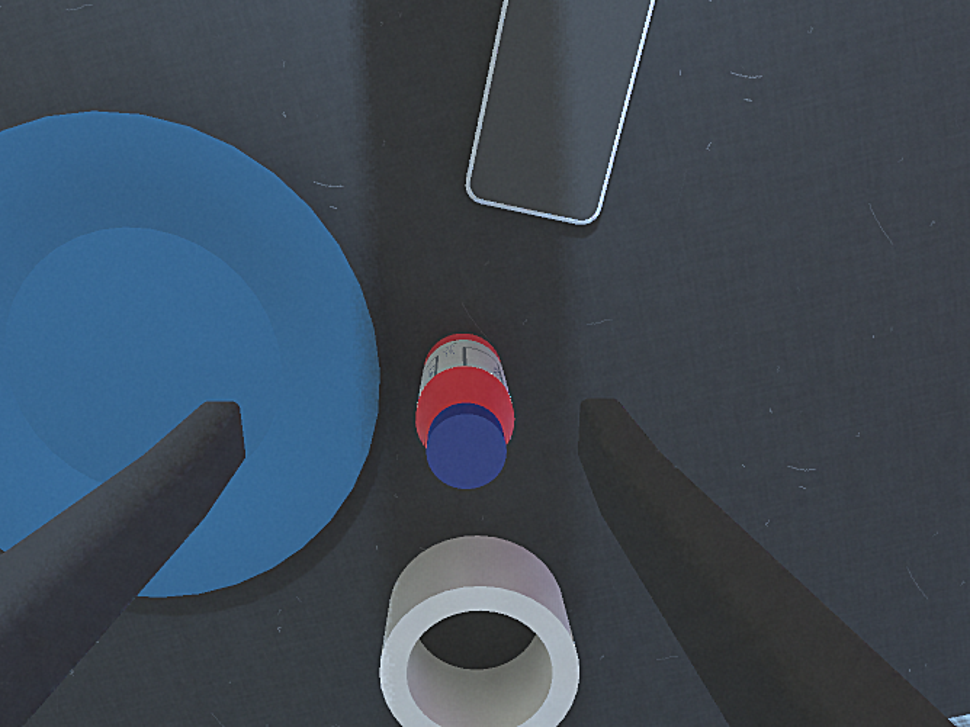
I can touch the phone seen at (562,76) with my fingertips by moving 0.059 meters right, 0.083 meters up and 0.213 meters forward.
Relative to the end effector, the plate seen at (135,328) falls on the left.
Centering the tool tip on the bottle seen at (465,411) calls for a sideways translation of 0.013 meters right.
